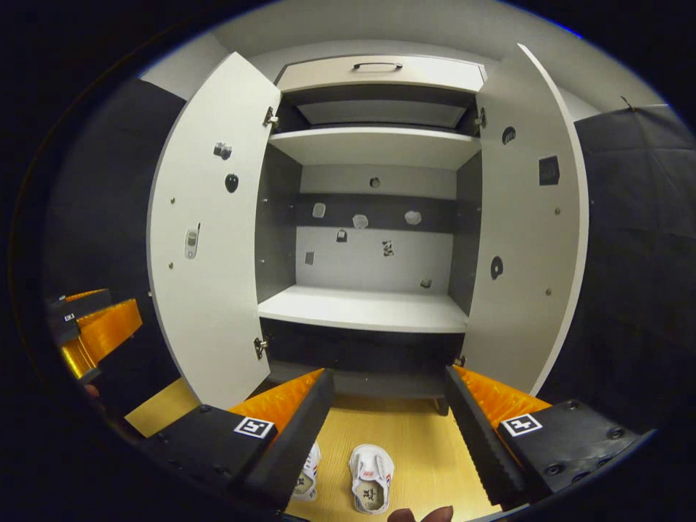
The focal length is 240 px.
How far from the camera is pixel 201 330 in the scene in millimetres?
306

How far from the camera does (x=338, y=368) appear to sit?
22.38 inches

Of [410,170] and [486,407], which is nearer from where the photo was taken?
[486,407]

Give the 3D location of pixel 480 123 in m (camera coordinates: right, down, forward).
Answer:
(0.262, -0.340, 0.352)

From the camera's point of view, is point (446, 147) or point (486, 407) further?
point (446, 147)

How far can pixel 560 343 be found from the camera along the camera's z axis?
5.92 inches

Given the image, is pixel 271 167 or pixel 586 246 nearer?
pixel 586 246

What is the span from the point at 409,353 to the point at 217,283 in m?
0.57

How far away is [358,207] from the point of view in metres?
0.69

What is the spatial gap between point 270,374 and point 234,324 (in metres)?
0.22

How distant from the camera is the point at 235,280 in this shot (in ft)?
1.35

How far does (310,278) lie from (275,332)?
0.779ft

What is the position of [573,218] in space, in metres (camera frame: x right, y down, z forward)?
(0.216, -0.051, 0.141)

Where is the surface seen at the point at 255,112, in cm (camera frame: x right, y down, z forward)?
(-20.5, -33.7, 35.0)

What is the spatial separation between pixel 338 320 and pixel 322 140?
454 mm

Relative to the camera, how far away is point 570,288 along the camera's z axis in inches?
5.70

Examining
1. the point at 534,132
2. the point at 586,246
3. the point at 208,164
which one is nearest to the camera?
the point at 586,246

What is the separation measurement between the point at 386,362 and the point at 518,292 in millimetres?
464

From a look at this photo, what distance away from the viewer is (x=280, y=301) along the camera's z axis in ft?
1.84

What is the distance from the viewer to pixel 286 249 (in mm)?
671

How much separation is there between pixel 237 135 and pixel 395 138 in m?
0.33

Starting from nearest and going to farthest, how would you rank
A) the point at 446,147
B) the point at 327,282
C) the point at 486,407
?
the point at 486,407 < the point at 446,147 < the point at 327,282

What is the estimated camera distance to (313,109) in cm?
55.1
